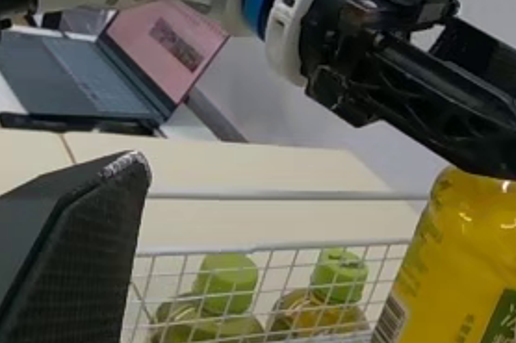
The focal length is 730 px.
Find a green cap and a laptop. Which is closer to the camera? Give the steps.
Green cap: pixel (229, 275), depth ≈ 35.2 cm
Laptop: pixel (121, 80), depth ≈ 116.5 cm
Compare the depths: 35.2 < 116.5
Closer: green cap
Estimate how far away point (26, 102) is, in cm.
100.3
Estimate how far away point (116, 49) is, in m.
1.238
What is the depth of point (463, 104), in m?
0.228
